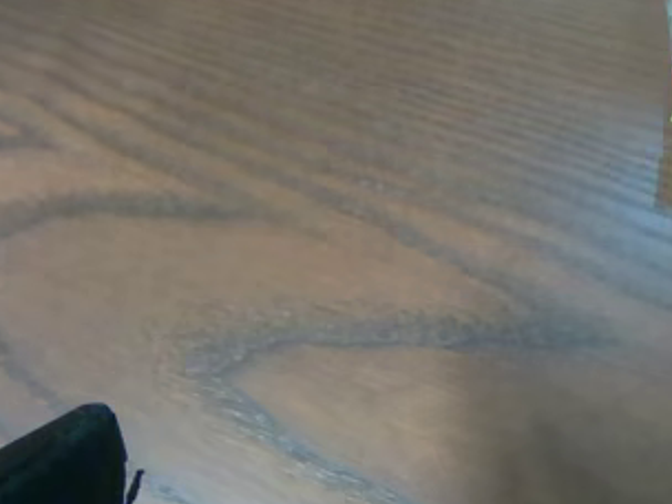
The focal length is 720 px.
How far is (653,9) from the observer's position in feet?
0.755

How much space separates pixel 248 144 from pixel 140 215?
0.040 metres

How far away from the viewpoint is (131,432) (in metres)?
0.209

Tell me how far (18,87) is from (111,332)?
0.111 m

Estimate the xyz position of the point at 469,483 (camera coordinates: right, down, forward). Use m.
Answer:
(0.034, 0.058, 0.181)

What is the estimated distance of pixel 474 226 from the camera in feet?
0.691

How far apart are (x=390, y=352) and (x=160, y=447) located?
0.065 metres

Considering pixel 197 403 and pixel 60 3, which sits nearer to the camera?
pixel 197 403

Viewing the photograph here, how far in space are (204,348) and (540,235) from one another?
0.333 feet

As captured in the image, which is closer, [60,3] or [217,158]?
[217,158]

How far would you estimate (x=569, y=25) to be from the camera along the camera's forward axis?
23.5cm

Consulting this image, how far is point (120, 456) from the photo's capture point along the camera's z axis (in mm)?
107

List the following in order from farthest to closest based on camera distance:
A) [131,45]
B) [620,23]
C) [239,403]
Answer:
[131,45], [620,23], [239,403]

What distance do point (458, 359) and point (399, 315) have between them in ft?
0.070

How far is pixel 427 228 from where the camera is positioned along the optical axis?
0.703 ft

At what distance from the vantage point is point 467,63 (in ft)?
0.780

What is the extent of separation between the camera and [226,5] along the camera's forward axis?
0.275 m

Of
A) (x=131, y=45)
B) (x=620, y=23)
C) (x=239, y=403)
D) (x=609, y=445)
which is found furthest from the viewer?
(x=131, y=45)

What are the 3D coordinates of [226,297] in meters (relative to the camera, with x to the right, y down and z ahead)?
(-0.031, 0.013, 0.220)

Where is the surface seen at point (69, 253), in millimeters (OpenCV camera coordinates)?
(-81, 0, 240)

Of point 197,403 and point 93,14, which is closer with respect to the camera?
point 197,403

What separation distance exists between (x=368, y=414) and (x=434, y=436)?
0.019m

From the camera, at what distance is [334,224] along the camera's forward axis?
0.222 metres
